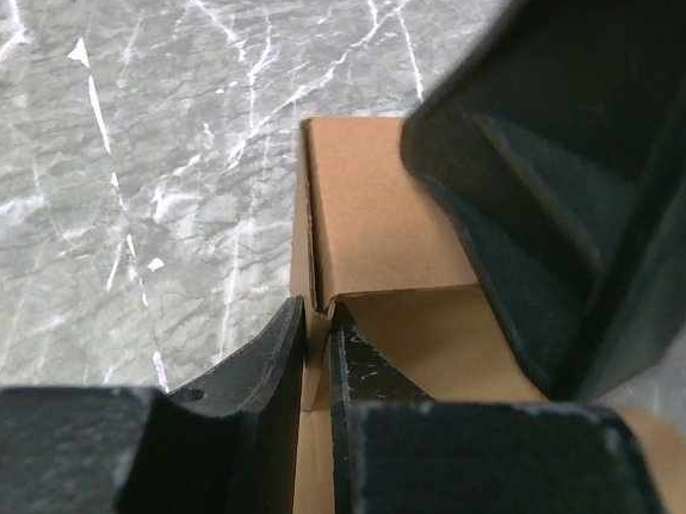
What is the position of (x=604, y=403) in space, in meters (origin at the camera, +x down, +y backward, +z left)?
(0.066, -0.208, -0.117)

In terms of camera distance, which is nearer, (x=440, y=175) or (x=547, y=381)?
(x=547, y=381)

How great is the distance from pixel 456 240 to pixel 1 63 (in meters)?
0.29

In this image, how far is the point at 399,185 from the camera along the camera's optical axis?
11.9cm

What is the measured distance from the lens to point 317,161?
0.401 feet

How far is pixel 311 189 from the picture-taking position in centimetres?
12.4

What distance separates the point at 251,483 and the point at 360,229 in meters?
0.07

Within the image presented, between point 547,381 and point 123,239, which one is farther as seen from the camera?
point 123,239

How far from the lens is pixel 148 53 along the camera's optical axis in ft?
0.94

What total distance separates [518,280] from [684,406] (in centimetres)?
18.8

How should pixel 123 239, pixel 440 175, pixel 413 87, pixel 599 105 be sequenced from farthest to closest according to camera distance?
pixel 413 87 > pixel 123 239 > pixel 440 175 > pixel 599 105

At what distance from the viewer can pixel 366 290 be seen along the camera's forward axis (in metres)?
0.10

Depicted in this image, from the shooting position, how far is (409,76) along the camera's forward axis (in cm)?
30.6

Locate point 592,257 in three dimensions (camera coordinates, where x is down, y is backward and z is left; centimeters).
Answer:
(0.0, -7.2, -3.9)

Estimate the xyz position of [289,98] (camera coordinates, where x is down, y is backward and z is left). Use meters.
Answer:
(-0.096, -0.282, 0.033)

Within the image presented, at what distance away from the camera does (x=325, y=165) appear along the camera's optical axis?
0.399ft

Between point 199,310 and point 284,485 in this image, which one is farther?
point 199,310

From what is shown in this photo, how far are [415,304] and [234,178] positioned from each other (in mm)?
161

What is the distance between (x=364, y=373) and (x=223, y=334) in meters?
0.13

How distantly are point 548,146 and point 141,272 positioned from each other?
186 millimetres

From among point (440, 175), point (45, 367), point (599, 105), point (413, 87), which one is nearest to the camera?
point (599, 105)

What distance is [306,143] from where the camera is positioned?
0.13 m

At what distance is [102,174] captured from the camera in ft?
0.78
